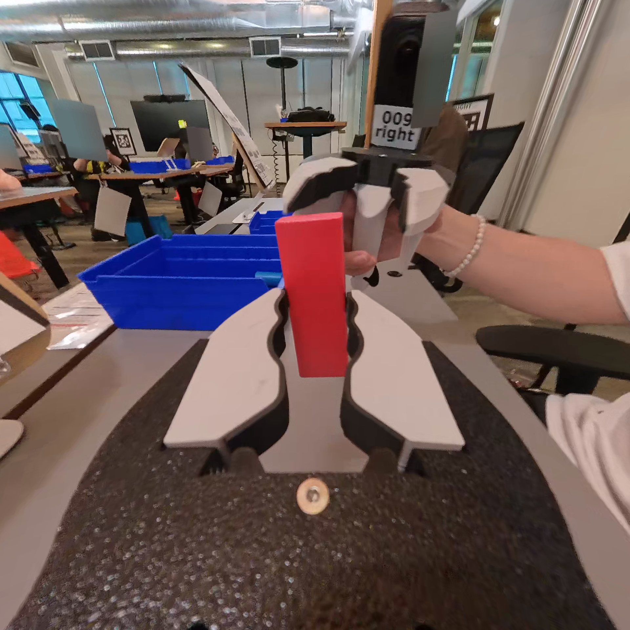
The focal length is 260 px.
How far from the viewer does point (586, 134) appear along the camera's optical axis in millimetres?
2542

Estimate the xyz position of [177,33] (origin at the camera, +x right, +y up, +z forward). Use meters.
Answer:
(-2.345, 4.787, 4.492)

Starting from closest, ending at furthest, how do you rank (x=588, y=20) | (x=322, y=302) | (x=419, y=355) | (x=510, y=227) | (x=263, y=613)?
(x=263, y=613)
(x=419, y=355)
(x=322, y=302)
(x=588, y=20)
(x=510, y=227)

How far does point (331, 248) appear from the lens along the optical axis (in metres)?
0.119

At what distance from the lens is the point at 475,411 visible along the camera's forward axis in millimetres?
69

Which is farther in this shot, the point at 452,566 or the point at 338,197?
the point at 338,197

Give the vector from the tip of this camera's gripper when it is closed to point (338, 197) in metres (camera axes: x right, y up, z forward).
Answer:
(0.019, 0.081, 0.062)

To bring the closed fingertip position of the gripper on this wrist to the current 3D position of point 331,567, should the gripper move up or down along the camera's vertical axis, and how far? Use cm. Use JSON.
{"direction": "down", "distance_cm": 5.0}

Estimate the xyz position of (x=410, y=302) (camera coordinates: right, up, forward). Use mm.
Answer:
(182, 24, 505)

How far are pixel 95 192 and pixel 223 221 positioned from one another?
278.8cm

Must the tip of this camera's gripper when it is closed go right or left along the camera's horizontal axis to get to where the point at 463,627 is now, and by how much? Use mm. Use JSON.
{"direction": "right", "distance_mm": 21}

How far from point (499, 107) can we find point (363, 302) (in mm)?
4354

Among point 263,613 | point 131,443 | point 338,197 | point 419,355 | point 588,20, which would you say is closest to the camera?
point 263,613

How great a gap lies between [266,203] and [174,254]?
3.720 ft

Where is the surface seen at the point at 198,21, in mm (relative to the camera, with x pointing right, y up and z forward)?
(-1885, 4756, 4283)

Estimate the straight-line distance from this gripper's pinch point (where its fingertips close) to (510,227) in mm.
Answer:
4323

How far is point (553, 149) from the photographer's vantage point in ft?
9.645

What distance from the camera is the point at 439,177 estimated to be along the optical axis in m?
0.167

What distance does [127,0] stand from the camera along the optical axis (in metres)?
3.795

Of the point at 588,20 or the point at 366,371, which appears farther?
the point at 588,20

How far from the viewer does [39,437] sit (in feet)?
0.926

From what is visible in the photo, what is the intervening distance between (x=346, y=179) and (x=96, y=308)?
1.808 feet

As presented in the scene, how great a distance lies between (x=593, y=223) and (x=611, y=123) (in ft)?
2.736

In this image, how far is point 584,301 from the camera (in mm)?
307

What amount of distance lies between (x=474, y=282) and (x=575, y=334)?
1.014 ft

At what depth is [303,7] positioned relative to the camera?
4251 mm

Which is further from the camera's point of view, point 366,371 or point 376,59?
point 376,59
